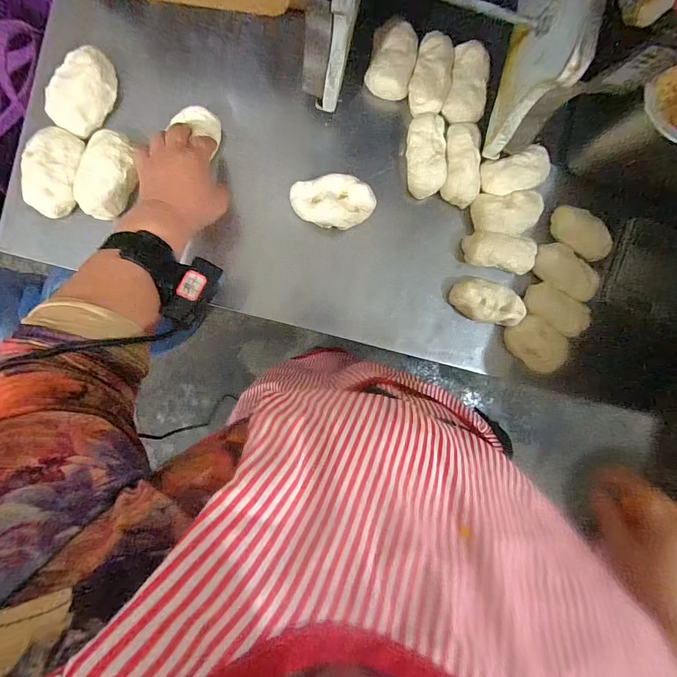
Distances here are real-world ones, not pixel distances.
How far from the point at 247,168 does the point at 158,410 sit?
1.04m

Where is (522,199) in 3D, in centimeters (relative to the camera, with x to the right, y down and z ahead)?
(23.9, -18.1, 47.1)

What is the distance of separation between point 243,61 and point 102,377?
1.385 feet

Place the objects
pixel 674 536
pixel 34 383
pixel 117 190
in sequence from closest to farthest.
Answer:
pixel 34 383, pixel 117 190, pixel 674 536

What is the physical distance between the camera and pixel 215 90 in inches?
18.33

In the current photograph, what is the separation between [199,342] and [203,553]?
119.6 centimetres

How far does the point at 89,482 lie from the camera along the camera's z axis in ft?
0.58

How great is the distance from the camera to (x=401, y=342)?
0.51 metres

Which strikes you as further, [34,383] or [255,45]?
[255,45]

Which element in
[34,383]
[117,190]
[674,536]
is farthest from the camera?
[674,536]

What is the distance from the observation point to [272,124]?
48.1 cm

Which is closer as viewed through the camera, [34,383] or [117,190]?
[34,383]

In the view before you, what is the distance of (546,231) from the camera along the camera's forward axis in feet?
1.64

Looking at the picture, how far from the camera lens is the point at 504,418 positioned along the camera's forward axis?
1.38m

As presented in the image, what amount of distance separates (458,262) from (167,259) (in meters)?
0.36

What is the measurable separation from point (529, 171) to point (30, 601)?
56.6cm

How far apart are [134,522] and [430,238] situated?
0.46 meters

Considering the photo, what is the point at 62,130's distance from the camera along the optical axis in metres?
0.43

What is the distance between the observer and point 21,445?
0.19 meters

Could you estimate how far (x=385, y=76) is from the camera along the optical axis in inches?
18.00

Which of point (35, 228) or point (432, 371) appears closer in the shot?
point (35, 228)

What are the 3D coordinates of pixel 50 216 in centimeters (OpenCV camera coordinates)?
(-35.0, -14.8, 44.0)

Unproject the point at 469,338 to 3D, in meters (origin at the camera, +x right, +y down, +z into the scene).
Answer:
(0.184, 0.000, 0.508)
